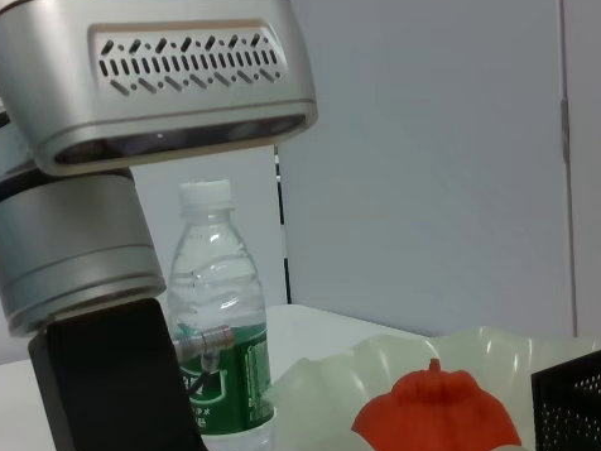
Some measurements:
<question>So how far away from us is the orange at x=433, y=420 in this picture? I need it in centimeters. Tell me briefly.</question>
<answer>Close to 39.0 centimetres.</answer>
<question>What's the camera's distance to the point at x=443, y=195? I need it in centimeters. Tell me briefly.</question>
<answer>The camera is 71.2 centimetres from the point at x=443, y=195.</answer>
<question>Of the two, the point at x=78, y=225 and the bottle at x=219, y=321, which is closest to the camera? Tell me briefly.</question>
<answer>The point at x=78, y=225 is the nearer one.</answer>
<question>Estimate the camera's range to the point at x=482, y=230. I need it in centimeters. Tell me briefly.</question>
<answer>Close to 67.8 centimetres.</answer>
